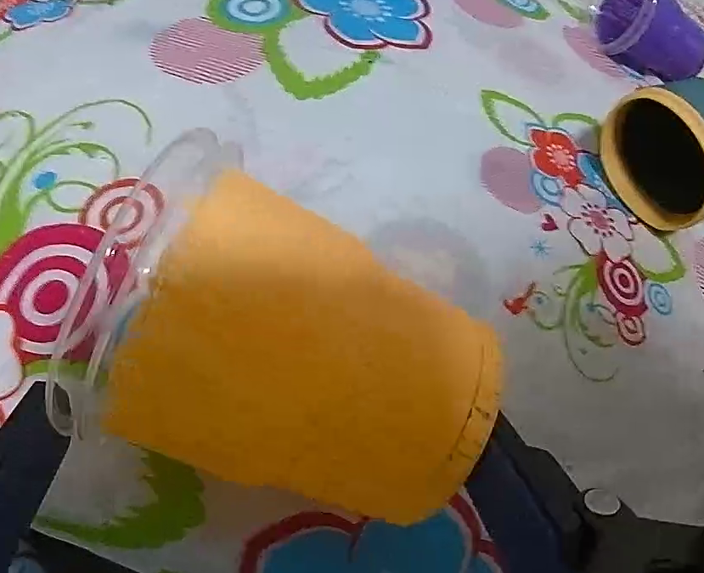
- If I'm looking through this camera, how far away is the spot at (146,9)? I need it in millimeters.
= 238
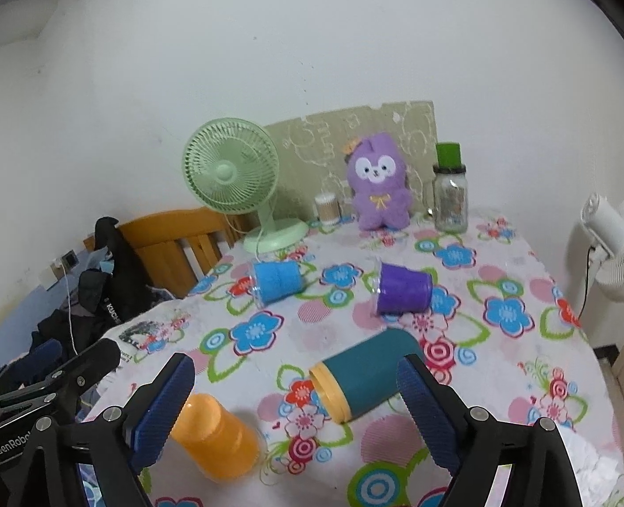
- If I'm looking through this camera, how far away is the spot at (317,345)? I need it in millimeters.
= 338
